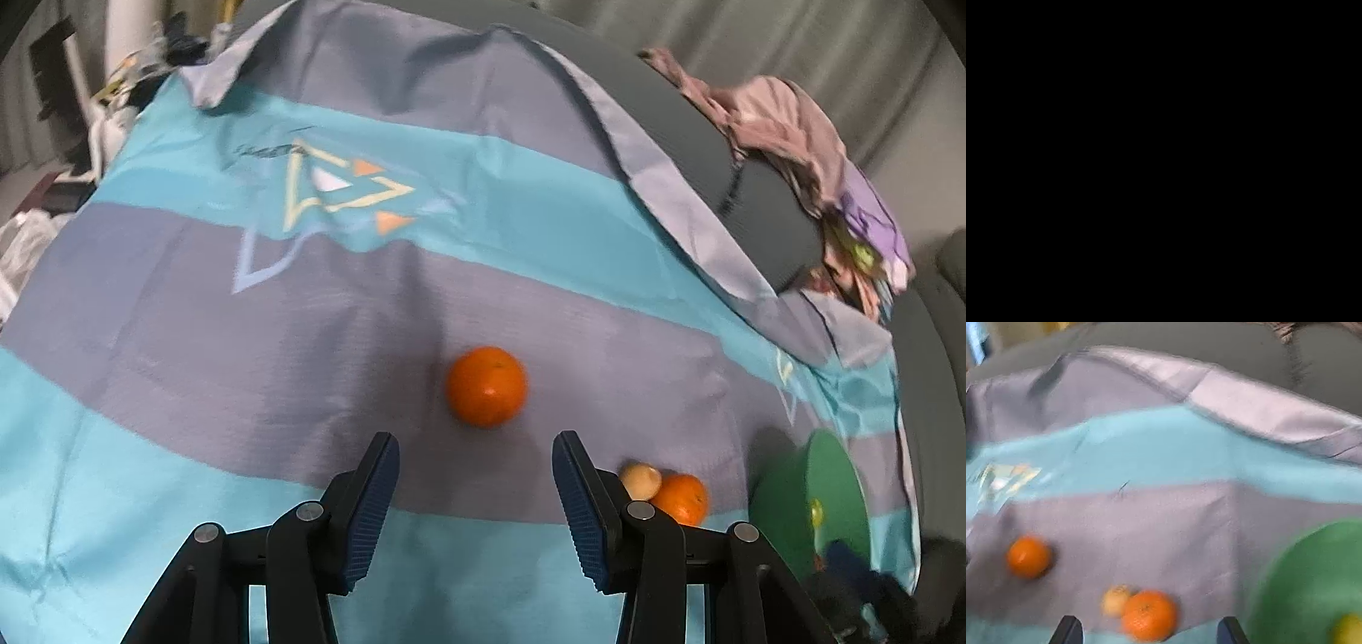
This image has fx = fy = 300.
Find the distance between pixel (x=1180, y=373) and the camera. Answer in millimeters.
480 mm
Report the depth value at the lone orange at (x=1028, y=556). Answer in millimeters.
278 mm
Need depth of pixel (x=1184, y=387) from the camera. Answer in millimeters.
485 mm
